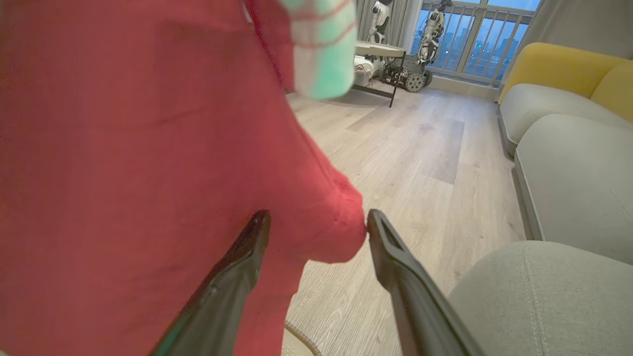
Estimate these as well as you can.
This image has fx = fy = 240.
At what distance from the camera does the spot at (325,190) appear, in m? 0.122 m.
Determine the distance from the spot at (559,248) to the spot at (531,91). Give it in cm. 187.4 cm.
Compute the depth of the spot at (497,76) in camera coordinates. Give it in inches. 120.7 in.
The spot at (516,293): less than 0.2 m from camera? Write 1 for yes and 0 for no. 0
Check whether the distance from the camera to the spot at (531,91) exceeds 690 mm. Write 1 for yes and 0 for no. 1
